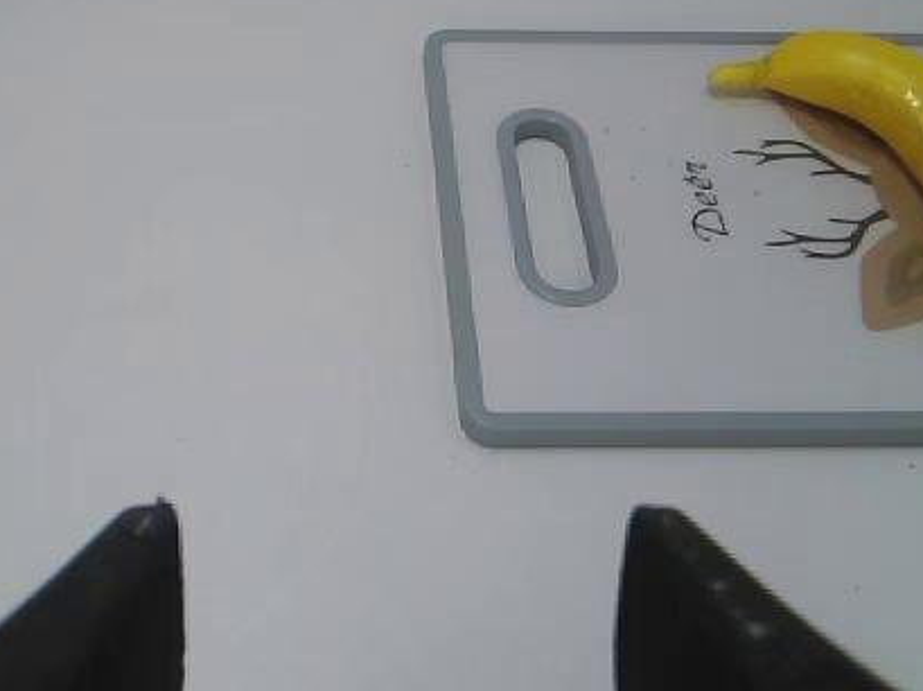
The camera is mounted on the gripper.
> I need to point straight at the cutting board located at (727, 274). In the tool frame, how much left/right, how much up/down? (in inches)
5.2 right, 2.9 down
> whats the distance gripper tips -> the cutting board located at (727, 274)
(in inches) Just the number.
13.8
